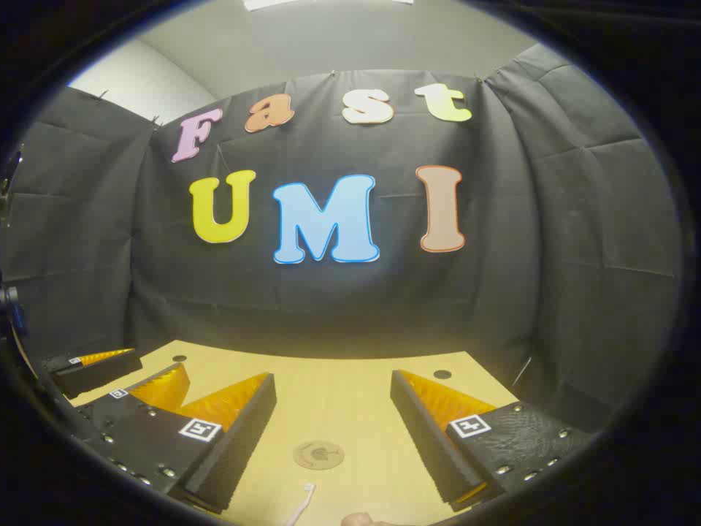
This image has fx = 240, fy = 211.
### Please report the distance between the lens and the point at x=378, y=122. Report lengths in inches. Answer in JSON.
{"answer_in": 28.1}

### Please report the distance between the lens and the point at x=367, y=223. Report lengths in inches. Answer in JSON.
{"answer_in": 28.2}

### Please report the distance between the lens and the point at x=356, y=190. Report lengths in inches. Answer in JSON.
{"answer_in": 28.2}

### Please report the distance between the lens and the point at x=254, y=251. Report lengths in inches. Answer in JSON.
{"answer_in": 30.8}

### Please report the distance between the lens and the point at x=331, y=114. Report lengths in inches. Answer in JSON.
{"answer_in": 28.8}

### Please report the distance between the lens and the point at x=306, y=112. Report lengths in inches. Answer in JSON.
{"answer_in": 29.2}

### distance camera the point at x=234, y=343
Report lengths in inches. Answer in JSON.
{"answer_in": 31.4}

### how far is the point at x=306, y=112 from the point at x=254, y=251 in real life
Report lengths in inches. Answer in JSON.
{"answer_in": 26.1}

